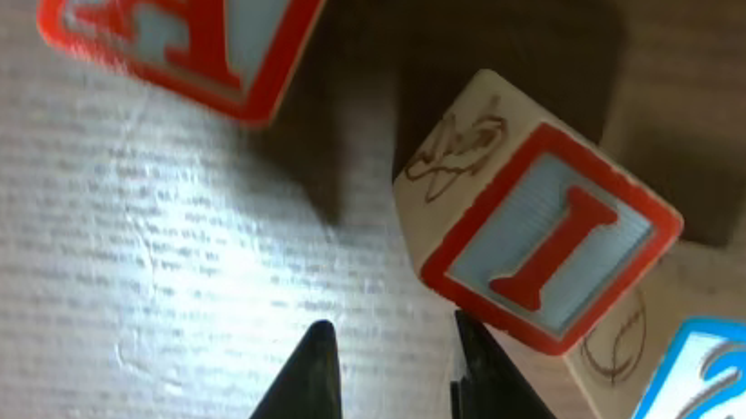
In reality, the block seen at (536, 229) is 4cm wide.
